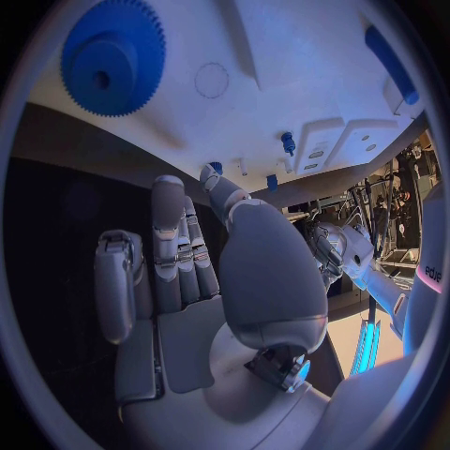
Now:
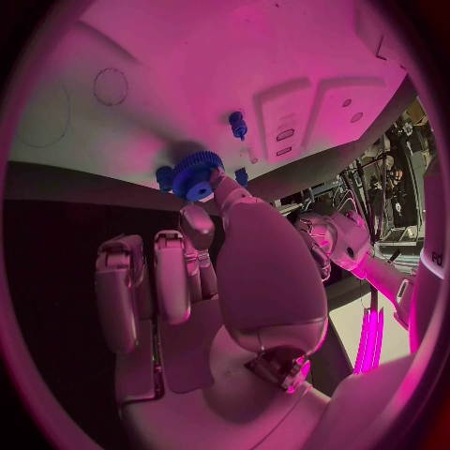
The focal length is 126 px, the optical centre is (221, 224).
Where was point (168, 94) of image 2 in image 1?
[251, 107]
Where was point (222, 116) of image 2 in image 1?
[278, 134]
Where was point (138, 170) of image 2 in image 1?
[193, 160]
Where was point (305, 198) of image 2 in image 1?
[312, 208]
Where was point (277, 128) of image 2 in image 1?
[312, 149]
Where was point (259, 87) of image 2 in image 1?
[309, 120]
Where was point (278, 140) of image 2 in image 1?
[310, 157]
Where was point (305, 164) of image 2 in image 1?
[321, 178]
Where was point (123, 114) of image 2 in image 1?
[209, 109]
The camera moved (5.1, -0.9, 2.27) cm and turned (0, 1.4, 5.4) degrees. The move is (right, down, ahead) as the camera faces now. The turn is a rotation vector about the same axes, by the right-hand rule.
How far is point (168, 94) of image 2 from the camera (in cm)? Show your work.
Same point in image 1: (251, 107)
Lens distortion: too large to triangulate
Depth ~ 6.4 cm
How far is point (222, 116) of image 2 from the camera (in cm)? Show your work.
Same point in image 1: (278, 134)
Lens distortion: too large to triangulate
Depth ~ 9.7 cm
